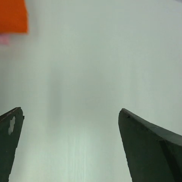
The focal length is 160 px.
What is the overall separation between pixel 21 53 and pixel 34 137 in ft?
0.590

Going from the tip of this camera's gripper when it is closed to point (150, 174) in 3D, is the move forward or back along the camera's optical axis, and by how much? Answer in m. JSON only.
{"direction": "back", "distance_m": 0.054}

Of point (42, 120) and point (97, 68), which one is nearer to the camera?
point (42, 120)

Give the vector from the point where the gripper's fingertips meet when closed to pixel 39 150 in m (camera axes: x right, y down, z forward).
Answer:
(-0.084, 0.101, 0.171)

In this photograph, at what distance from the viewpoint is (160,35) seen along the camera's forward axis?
533 millimetres

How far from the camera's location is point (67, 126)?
0.353 m

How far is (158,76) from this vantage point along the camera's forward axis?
0.497 meters

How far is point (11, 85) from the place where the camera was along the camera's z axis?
31.7 cm

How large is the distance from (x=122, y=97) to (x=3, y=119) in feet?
1.155

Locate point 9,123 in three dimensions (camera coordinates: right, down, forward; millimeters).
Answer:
(-59, 23, 111)

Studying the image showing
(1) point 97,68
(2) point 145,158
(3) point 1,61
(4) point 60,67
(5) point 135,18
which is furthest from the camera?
(5) point 135,18

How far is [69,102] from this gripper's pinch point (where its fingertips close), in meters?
0.219

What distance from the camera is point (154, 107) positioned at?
46.8cm

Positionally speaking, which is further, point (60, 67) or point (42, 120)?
point (60, 67)

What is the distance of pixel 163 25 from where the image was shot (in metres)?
0.549

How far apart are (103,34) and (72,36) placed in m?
0.087

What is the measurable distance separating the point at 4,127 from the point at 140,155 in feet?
0.294

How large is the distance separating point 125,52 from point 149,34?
0.116 m

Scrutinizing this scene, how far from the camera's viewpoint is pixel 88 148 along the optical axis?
0.366 m

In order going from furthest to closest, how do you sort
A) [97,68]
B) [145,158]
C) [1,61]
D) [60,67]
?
[97,68], [60,67], [1,61], [145,158]

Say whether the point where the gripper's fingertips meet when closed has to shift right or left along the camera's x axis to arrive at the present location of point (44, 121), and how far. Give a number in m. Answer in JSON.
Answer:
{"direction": "left", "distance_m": 0.077}

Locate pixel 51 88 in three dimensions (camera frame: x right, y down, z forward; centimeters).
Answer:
(-8.8, -0.6, 35.2)

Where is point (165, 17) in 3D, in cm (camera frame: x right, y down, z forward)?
(23.9, -23.8, 56.1)

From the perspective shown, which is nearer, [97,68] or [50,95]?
[50,95]

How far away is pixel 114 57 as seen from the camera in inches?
17.42

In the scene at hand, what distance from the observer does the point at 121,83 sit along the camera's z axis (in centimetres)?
43.6

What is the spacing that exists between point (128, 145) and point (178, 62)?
1.631 ft
